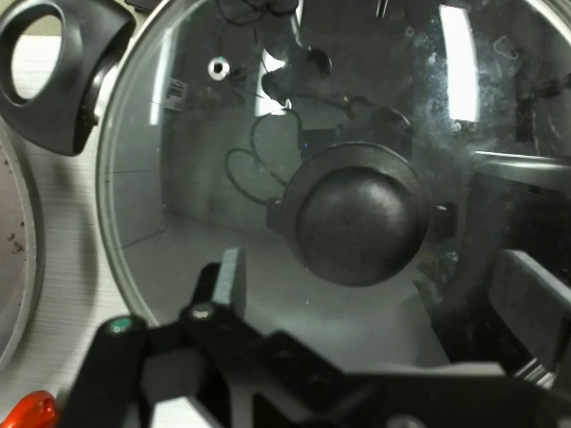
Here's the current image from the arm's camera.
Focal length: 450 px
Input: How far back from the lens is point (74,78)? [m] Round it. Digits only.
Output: 0.22
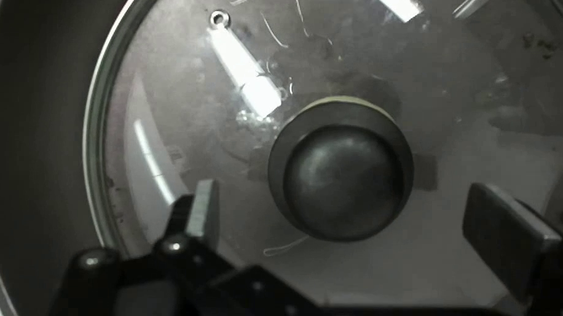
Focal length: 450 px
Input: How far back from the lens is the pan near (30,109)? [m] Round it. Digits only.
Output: 0.21
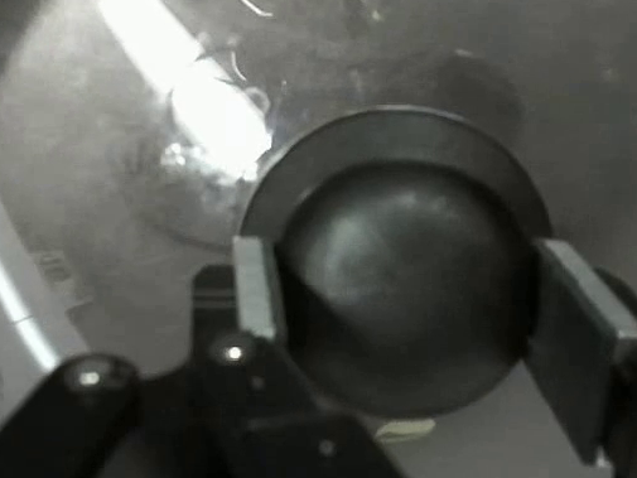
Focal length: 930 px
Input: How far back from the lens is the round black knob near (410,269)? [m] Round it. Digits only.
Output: 0.16
